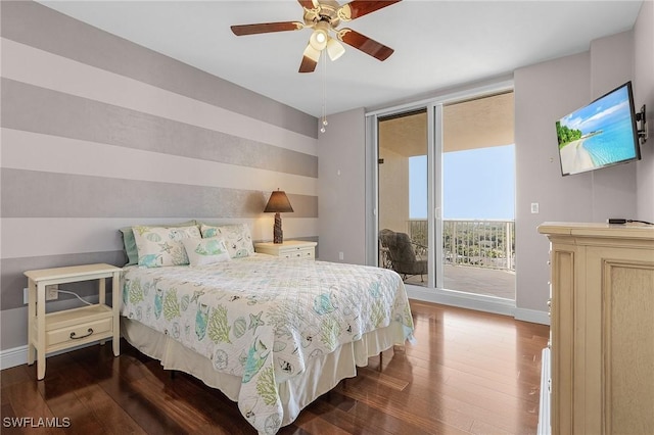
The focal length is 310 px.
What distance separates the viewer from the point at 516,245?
3.37 meters

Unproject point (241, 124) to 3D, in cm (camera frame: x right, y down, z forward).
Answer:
(-106, -116, 386)

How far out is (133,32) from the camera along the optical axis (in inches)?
107

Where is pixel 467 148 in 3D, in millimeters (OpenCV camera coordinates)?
(1965, -965, 4340)

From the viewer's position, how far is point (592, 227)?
102 cm

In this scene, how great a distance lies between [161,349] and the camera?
2.24 metres

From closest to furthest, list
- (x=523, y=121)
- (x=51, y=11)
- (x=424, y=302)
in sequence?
(x=51, y=11) → (x=523, y=121) → (x=424, y=302)

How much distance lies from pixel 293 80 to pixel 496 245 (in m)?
3.98

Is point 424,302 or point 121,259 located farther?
point 424,302

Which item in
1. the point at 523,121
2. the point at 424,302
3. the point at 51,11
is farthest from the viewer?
the point at 424,302

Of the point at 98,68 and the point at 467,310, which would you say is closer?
the point at 98,68

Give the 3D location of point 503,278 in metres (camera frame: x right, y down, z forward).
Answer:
(2.78, 0.96, 4.89)

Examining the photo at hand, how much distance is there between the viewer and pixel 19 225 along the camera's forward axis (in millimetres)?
2258

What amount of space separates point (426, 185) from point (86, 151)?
12.2ft

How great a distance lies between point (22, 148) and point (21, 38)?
2.64ft

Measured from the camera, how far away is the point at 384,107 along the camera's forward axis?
445cm

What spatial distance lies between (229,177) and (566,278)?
3.39 metres

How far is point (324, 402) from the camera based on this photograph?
183cm

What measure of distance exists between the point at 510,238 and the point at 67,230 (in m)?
5.53

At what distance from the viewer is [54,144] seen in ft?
7.91

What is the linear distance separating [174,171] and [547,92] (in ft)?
12.8

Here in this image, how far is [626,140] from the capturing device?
2.09m

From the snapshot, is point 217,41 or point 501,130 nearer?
point 217,41
